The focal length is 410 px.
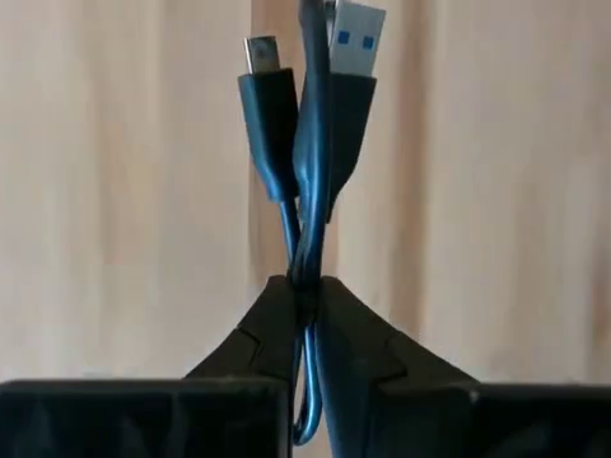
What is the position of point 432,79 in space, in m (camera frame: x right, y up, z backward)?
(0.059, 0.070, -0.199)

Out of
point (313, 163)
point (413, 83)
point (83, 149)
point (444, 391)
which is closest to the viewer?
point (444, 391)

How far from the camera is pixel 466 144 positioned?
0.203 metres

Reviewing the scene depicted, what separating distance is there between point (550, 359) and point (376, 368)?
0.197m

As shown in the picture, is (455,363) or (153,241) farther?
(455,363)

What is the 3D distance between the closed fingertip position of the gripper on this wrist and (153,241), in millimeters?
101

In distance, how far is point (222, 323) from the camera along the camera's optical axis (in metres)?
0.189

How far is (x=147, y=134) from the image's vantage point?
0.178 m

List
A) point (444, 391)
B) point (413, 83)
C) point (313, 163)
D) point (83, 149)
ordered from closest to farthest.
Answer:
point (444, 391) → point (313, 163) → point (83, 149) → point (413, 83)

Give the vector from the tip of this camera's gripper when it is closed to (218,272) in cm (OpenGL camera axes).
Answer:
(-4.1, 0.0, -7.7)

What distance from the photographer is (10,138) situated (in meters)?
0.169

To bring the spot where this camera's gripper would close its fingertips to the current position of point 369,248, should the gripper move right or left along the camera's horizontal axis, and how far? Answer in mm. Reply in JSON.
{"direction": "right", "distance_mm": 30}

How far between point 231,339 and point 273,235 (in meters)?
0.121

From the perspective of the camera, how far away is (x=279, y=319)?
0.259ft

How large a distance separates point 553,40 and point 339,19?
176 millimetres

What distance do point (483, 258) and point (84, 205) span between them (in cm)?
18.9

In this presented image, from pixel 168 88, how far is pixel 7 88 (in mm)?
70

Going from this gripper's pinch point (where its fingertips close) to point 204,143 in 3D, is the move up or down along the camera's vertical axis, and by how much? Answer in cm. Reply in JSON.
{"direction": "up", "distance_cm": 5.9}

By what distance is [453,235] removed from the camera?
0.673 ft

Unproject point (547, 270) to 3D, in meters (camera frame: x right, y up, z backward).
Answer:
(0.120, -0.021, -0.214)

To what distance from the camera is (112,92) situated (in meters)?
0.175

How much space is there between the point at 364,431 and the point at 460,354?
0.541 ft

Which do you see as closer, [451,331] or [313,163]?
[313,163]

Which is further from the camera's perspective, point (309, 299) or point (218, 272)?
point (218, 272)

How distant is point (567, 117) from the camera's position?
211mm

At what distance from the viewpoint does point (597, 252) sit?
0.218 metres

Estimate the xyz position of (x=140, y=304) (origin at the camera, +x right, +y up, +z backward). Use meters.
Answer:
(-0.076, -0.035, -0.182)
